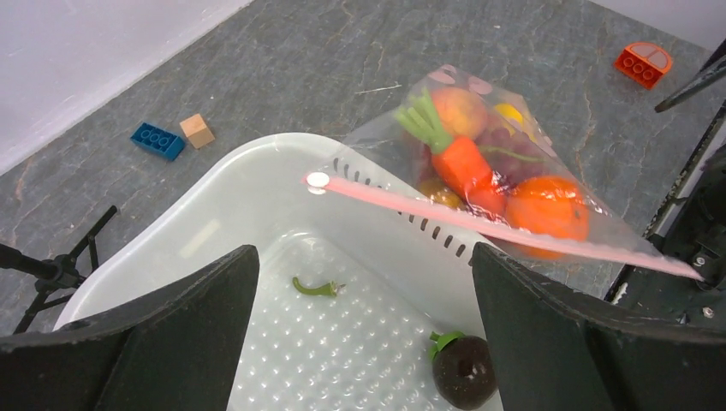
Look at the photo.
Measured along the approach axis, the fingertips are short of the orange carrot @ (462,167) by 15.3 centimeters.
Measured left/right from the fingertips, the orange carrot @ (462,167) sits 8.6 centimeters right.
